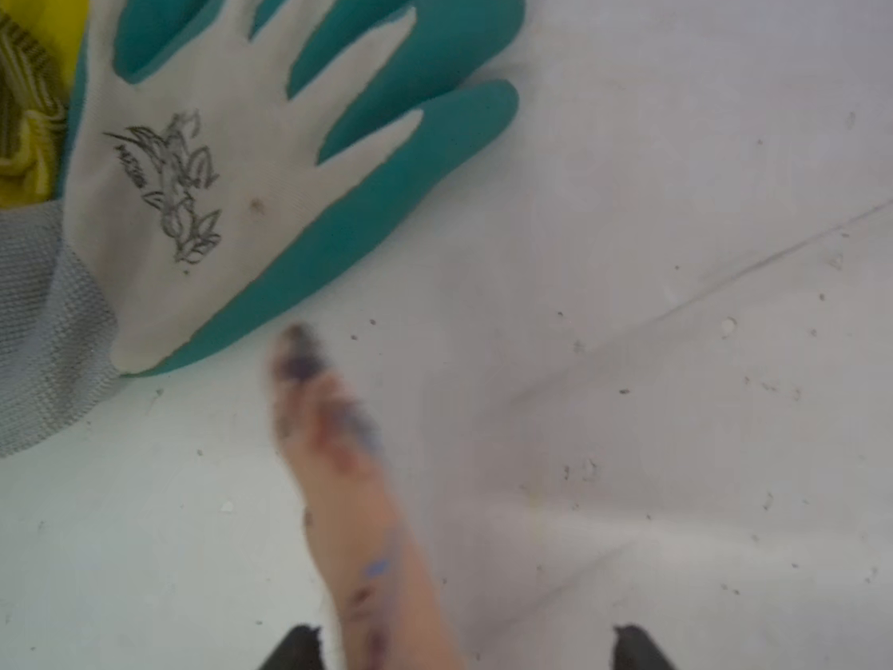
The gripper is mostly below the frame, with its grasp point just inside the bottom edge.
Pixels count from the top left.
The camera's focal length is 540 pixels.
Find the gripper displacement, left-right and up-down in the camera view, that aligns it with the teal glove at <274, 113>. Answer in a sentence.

Move 5.7 centimetres left and 7.5 centimetres up to align with the teal glove at <274, 113>.

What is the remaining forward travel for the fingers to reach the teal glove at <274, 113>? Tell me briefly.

10.5 centimetres or so.

